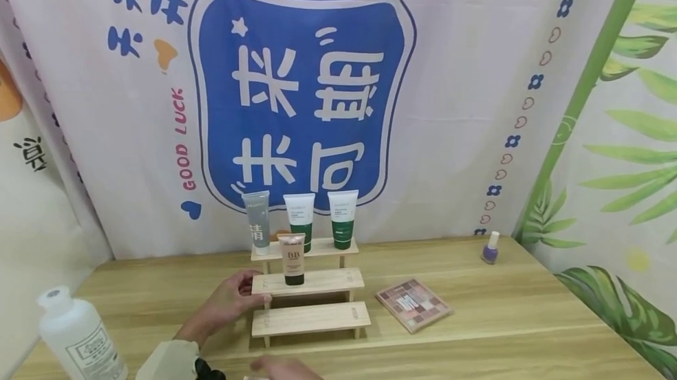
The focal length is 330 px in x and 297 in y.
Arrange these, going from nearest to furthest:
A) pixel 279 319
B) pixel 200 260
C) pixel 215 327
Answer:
pixel 215 327, pixel 279 319, pixel 200 260

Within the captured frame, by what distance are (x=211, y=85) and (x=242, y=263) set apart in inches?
17.34

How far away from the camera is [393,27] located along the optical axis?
0.565m

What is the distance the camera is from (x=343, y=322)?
0.566m

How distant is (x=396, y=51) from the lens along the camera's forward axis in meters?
0.604

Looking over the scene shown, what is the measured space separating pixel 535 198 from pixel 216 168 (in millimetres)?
727

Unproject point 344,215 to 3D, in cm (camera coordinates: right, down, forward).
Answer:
(1.0, 5.0, 58.9)

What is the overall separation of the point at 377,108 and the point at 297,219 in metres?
0.290

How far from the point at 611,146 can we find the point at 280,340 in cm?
69.1

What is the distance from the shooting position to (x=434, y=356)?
0.546 metres

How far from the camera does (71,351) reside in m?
0.407

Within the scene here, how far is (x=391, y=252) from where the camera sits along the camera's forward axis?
0.798 meters

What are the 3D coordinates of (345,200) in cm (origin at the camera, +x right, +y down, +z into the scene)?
(1.1, 2.0, 57.9)

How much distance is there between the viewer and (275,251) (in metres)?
0.617

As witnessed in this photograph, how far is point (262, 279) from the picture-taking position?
0.595 metres

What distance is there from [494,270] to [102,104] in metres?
0.871

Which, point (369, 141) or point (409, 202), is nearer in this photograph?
point (369, 141)

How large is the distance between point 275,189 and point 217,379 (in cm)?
39.1

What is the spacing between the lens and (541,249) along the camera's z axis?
80.0cm

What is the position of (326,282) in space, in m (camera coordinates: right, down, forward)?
(-0.023, 0.184, 0.595)

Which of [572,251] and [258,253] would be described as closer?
[258,253]

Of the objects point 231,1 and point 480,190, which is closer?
point 231,1

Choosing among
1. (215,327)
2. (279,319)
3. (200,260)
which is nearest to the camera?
(215,327)
